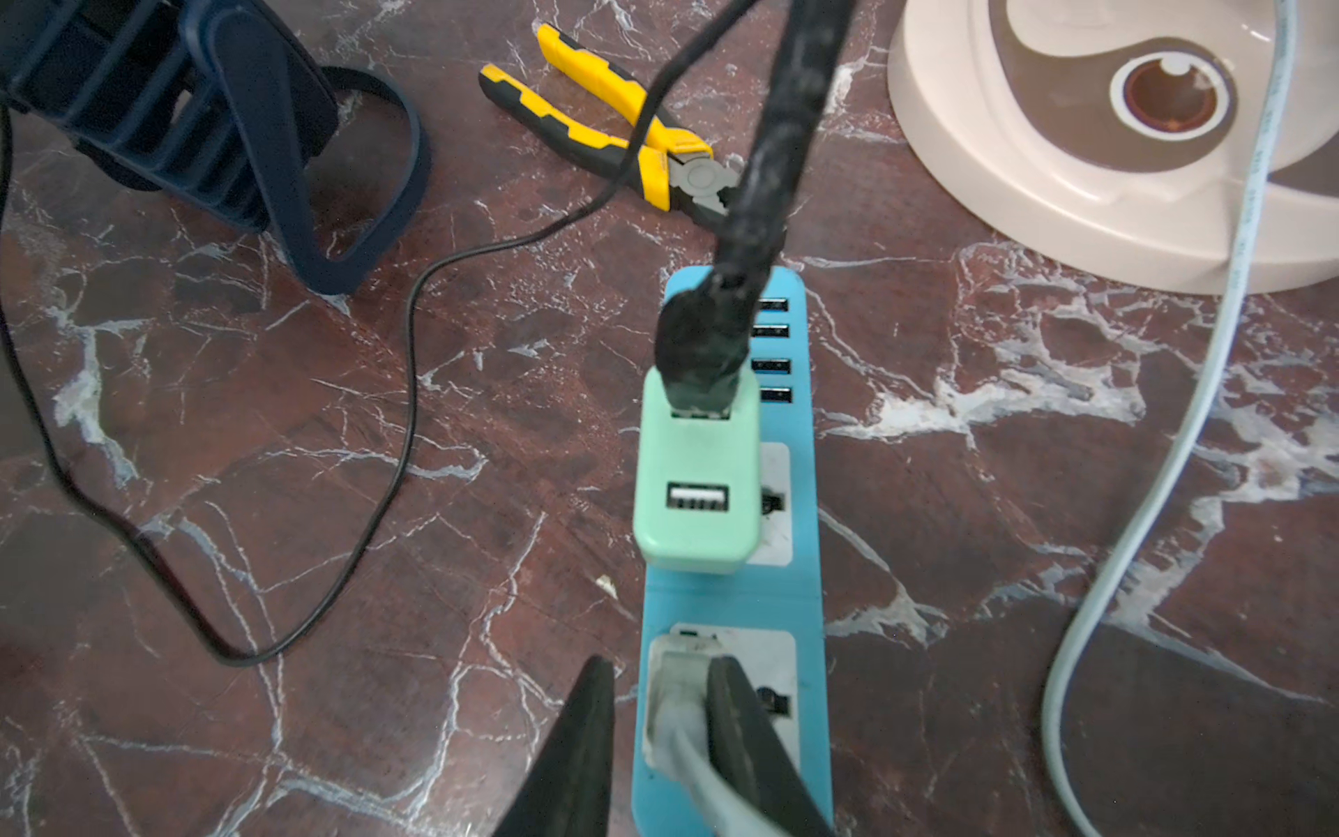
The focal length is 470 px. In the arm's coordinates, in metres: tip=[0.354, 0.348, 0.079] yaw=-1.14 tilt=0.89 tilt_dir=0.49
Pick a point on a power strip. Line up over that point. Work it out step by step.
Power strip: pixel (730, 601)
Spot straight below the gripper: (660, 680)
Gap right in the image ≈ 0.016 m
Gap up in the image ≈ 0.017 m
Image right, in the arm's axes = (cos(yaw), sin(yaw)) = (cos(-1.14), sin(-1.14)) = (0.418, -0.909)
Image up, in the arm's axes = (-sin(yaw), cos(yaw)) = (0.909, 0.418)
Move = gap right * image right + gap up * image up = 0.016 * (0.418, -0.909) + 0.017 * (0.909, 0.418) = (0.022, -0.007) m
New position = tip + move = (0.354, 0.348) + (0.022, -0.007) = (0.376, 0.341) m
Distance to move = sqrt(0.022^2 + (-0.007)^2) = 0.023 m
Lined up before moving (within 0.02 m)? 0.023 >= 0.02, so no
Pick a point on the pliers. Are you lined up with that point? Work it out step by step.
Pliers: pixel (655, 174)
Spot straight below the gripper: (660, 680)
Gap right in the image ≈ -0.006 m
Gap up in the image ≈ 0.179 m
Image right, in the arm's axes = (cos(yaw), sin(yaw)) = (cos(-1.14), sin(-1.14)) = (0.418, -0.909)
Image up, in the arm's axes = (-sin(yaw), cos(yaw)) = (0.909, 0.418)
Move = gap right * image right + gap up * image up = -0.006 * (0.418, -0.909) + 0.179 * (0.909, 0.418) = (0.160, 0.080) m
New position = tip + move = (0.354, 0.348) + (0.160, 0.080) = (0.514, 0.428) m
Distance to move = sqrt(0.160^2 + 0.080^2) = 0.179 m
Lined up (within 0.02 m)? 0.179 >= 0.02, so no
